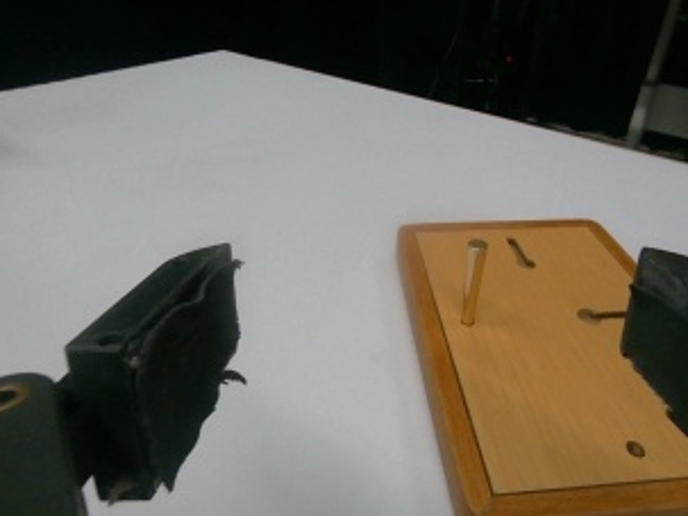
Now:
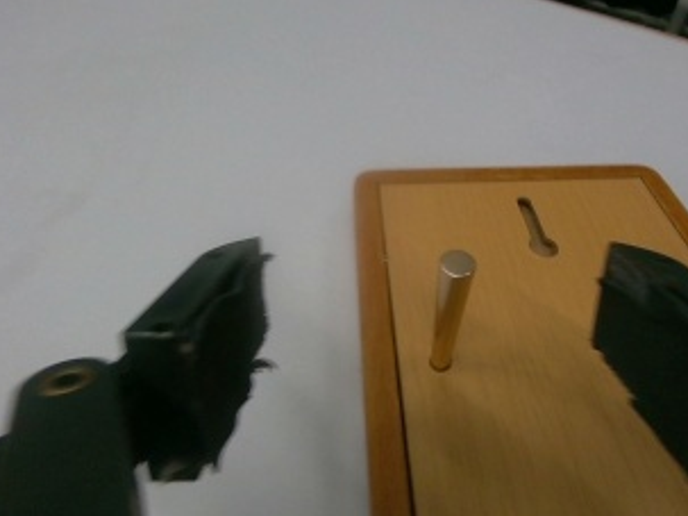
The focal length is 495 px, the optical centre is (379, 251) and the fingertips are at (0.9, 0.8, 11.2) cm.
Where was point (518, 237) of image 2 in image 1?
[509, 259]
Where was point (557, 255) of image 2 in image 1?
[535, 268]
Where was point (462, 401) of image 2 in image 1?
[486, 344]
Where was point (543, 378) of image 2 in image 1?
[533, 330]
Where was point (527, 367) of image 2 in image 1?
[522, 323]
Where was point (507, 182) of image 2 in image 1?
[499, 229]
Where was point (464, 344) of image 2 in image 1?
[480, 311]
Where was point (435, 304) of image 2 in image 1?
[461, 292]
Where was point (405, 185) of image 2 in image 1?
[431, 231]
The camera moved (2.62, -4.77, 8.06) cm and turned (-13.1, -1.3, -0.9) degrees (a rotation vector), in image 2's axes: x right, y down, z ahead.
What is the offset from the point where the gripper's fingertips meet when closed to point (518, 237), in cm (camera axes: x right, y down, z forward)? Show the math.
In image 1: (509, 259)
Lens distortion: small
Without the rotation = (509, 259) rotated by (13.1, 1.3, 0.9) degrees = (525, 146)
Disparity in y = 146 - 237 = -91 px
Pixels from centre = 146 - 251 = -105 px
Depth = (focal length · move down - pixels from centre · move ahead) / disparity = (495 · (-4.77) - (-105) · 8.06) / (-91) = (-2361.15 - (-846.3)) / (-91) = -1514.85 / (-91) = 16.6 cm
Right of the camera = (x - centre x) · depth / focal length = (518 - 379) · 16.6 / 495 = 4.7 cm
Down from the camera = (y - centre y) · depth / focal length = (237 - 251) · 16.6 / 495 = -0.5 cm
From the fingertips = (right, down, depth) - fingertips = (4.7, -0.5, 16.6) - (0.9, 0.8, 11.2) = (3.8, -1.3, 5.4) cm
Between the fingers? no
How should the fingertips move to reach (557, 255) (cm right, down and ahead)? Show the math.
In image 1: (535, 268)
Lens distortion: small
Without the rotation = (535, 268) rotated by (13.1, 1.3, 0.9) degrees = (551, 156)
Disparity in y = 156 - 255 = -99 px
Pixels from centre = 156 - 251 = -95 px
Depth = (focal length · move down - pixels from centre · move ahead) / disparity = (495 · (-4.77) - (-95) · 8.06) / (-99) = (-2361.15 - (-765.7)) / (-99) = -1595.45 / (-99) = 16.1 cm
Right of the camera = (x - centre x) · depth / focal length = (557 - 379) · 16.1 / 495 = 5.8 cm
Down from the camera = (y - centre y) · depth / focal length = (255 - 251) · 16.1 / 495 = 0.1 cm
From the fingertips = (right, down, depth) - fingertips = (5.8, 0.1, 16.1) - (0.9, 0.8, 11.2) = (4.9, -0.7, 4.9) cm
Between the fingers? no
